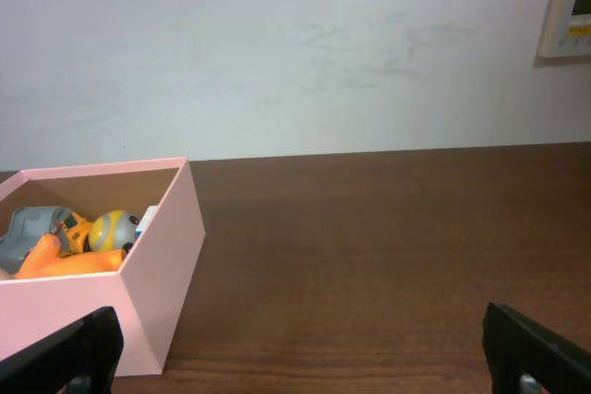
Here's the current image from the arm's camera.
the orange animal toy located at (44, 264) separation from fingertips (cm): 28
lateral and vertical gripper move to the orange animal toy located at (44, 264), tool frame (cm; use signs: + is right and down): -20, 10
